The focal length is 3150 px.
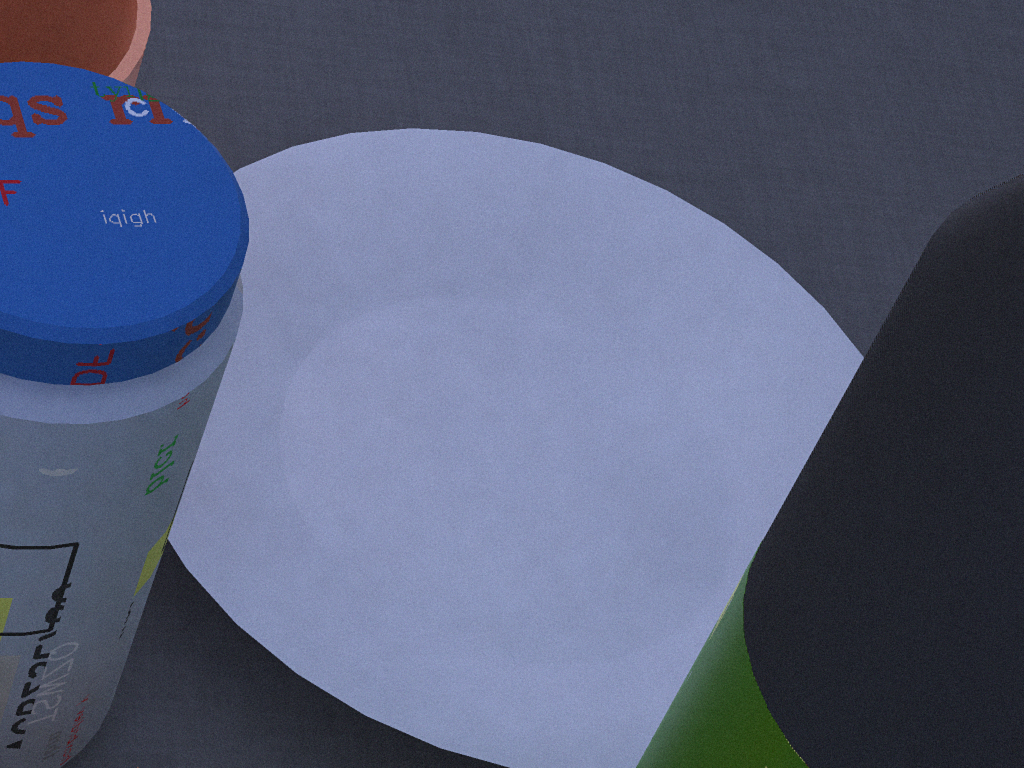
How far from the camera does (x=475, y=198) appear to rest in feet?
2.62

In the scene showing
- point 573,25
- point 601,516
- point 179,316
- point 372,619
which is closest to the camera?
point 179,316

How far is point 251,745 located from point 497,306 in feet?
0.51

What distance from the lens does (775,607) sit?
0.52m

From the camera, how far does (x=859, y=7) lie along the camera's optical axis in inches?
36.29

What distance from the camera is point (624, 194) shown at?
0.81 metres

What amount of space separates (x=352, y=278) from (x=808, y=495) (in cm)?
27.8

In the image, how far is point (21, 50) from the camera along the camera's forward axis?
71.7cm

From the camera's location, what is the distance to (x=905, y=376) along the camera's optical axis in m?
0.48

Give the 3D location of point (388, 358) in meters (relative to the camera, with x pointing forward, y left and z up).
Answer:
(0.765, 0.030, 0.006)

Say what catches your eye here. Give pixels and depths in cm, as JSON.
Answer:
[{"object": "plate", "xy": [498, 437], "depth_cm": 75.8}]

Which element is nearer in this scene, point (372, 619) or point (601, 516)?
point (372, 619)

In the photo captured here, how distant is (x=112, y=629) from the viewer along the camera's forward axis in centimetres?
62.5

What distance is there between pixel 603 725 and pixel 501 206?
0.525 ft

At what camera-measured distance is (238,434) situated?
728 mm

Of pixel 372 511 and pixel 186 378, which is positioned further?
pixel 372 511

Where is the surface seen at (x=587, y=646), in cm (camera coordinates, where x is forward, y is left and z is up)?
(72.3, -1.7, -6.0)

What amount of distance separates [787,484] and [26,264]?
26.7cm
